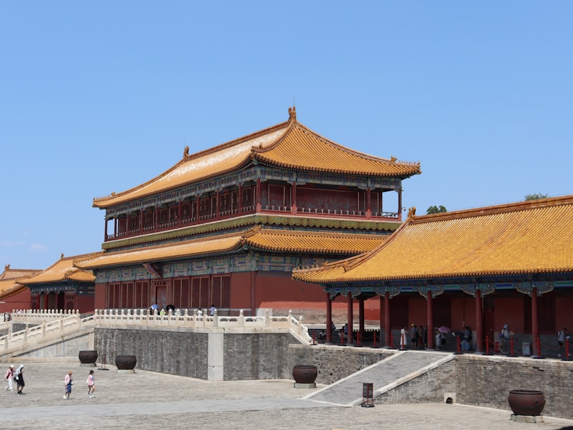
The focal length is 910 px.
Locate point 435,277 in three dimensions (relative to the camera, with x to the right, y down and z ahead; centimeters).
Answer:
(576, 241, 3531)

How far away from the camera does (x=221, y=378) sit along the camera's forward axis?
138 feet

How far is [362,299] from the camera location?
4377 centimetres

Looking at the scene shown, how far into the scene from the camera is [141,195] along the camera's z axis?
6463cm

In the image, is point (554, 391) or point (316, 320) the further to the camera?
point (316, 320)

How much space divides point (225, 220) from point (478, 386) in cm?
2360

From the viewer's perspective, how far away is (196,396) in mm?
35982

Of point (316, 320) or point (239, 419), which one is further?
point (316, 320)

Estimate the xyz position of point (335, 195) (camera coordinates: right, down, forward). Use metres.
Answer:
(2.83, -1.12, 53.02)

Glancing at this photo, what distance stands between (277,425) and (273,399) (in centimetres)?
738

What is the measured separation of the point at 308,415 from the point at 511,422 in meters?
6.45

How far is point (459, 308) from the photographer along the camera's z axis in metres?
38.6

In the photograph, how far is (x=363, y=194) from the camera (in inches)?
2117

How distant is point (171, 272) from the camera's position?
57369mm

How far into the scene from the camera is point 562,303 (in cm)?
3371

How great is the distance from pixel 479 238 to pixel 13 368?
19.7 metres

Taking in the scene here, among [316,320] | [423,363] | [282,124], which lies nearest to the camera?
[423,363]

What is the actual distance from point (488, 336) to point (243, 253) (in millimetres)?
15654

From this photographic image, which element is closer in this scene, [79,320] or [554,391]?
[554,391]

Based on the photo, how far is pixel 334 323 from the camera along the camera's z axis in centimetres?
4855

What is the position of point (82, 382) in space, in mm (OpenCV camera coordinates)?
(-9456, 7743, 42169)

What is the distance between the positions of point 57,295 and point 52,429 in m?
54.9

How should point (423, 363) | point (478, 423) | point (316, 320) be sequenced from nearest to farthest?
point (478, 423) < point (423, 363) < point (316, 320)
